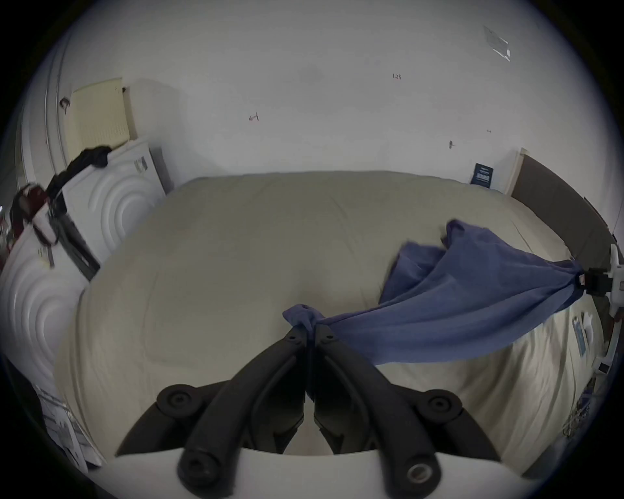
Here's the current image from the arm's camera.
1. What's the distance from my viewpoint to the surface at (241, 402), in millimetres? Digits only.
44
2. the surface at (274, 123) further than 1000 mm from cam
no
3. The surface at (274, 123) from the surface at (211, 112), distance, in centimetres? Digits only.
33.8
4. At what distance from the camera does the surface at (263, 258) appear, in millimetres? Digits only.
360
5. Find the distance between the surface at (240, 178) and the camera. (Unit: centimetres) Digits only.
72.8
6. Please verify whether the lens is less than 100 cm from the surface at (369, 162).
yes
